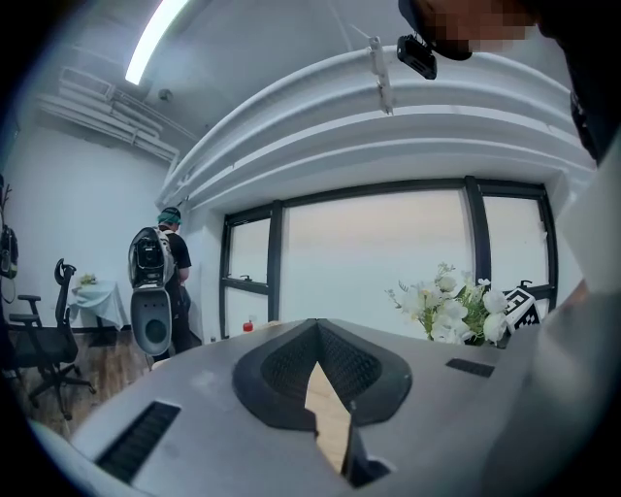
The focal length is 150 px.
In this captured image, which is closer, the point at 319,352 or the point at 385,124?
the point at 319,352

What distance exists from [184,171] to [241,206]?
0.686 m

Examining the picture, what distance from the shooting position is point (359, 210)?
1109 millimetres

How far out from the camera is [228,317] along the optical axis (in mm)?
1635

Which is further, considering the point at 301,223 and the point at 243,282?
the point at 243,282

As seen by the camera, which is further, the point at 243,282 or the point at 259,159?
the point at 243,282

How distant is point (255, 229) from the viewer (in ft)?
5.073

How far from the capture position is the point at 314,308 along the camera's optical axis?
46.25 inches

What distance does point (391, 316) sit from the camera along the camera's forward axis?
0.916 meters

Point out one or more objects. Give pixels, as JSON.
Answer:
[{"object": "flowers", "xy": [451, 305]}]

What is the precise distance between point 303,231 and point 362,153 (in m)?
0.778

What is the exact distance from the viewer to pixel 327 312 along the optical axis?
112.5 cm

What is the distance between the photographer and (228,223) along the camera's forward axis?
1729mm

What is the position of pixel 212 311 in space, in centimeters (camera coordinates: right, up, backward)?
(-124.5, -76.8, -152.7)

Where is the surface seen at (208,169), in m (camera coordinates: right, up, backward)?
(-0.959, 0.732, -1.081)

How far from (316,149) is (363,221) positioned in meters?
0.641

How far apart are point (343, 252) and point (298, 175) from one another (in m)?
0.677

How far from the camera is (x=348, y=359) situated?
7.2 centimetres
